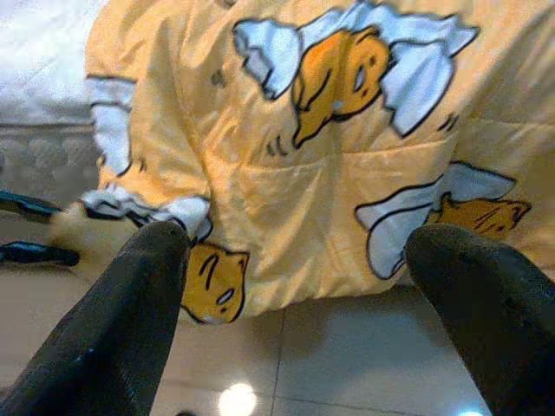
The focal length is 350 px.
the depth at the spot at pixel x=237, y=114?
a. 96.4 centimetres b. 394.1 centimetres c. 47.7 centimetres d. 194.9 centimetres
c
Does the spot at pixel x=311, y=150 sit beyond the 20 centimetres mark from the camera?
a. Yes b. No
a
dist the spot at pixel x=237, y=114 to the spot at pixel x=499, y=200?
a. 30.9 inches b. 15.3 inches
b
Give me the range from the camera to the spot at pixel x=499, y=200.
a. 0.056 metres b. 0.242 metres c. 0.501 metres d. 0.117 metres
c
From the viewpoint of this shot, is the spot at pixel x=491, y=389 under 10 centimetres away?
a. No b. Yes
b
